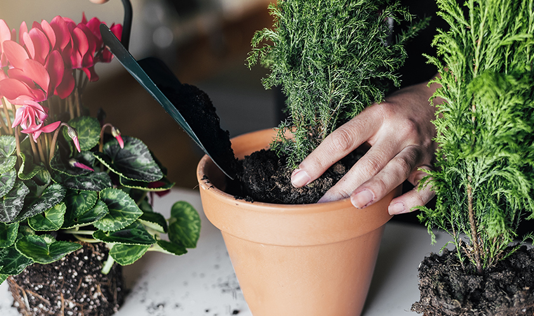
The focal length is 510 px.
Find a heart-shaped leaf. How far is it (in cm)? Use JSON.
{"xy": [130, 160], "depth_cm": 49.1}
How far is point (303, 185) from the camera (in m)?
0.415
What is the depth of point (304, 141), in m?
0.433
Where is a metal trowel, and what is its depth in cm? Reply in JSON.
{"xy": [179, 103], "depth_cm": 43.0}
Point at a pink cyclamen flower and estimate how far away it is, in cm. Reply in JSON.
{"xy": [33, 119], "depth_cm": 38.6}
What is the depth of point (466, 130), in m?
0.334
